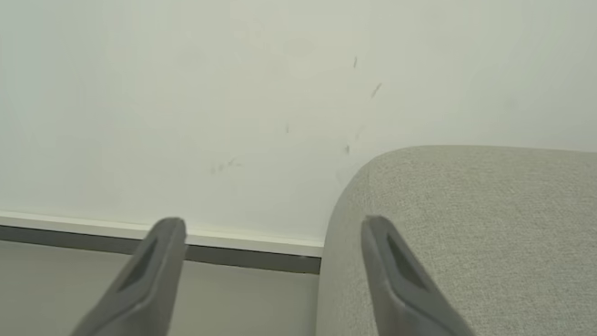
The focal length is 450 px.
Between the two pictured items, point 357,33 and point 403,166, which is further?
point 357,33

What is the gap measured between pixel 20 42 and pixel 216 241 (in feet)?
1.39

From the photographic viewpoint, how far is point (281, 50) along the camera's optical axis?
0.61m

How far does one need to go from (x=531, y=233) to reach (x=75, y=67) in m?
0.63

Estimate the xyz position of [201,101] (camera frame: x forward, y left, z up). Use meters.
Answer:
(0.660, 0.144, 0.096)

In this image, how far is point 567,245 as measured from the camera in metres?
0.32

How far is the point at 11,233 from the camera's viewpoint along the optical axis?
823 mm

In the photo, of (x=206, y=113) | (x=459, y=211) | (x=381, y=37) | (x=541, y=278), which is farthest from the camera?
(x=206, y=113)

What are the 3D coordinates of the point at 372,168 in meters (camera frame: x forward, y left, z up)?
(0.497, -0.081, -0.002)

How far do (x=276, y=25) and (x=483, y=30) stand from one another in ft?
0.86

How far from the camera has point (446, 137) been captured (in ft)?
2.11

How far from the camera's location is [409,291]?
0.277 feet

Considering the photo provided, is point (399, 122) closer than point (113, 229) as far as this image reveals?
Yes

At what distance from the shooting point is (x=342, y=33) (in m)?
0.60

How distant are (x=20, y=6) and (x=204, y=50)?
26.5 cm

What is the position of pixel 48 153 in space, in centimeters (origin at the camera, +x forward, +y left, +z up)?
(73.3, 42.0, 2.4)

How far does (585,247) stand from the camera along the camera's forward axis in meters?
0.32

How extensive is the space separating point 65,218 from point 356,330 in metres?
0.67

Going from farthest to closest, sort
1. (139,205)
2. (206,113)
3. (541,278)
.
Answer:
(139,205)
(206,113)
(541,278)

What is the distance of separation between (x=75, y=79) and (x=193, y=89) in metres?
0.18

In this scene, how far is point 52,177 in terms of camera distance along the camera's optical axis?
75.5 cm

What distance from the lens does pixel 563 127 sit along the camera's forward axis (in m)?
0.62

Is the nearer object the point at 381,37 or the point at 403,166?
the point at 403,166
